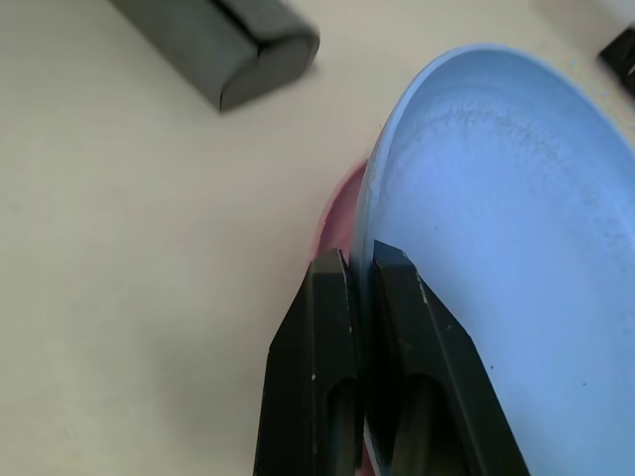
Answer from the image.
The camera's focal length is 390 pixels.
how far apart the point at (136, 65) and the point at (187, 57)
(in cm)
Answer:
2.9 centimeters
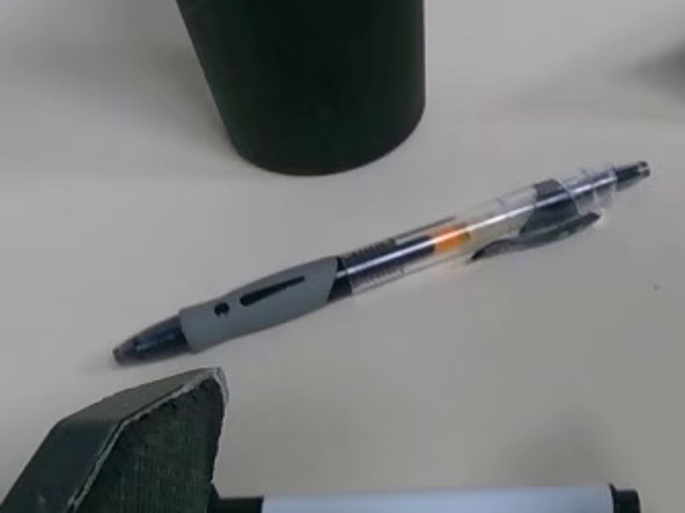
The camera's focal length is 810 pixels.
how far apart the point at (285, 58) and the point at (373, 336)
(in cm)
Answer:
7.3 centimeters
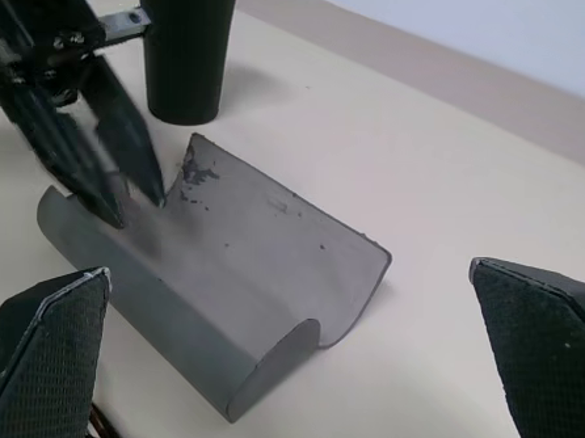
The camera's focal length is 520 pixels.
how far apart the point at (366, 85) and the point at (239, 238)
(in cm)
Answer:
33.8 centimeters
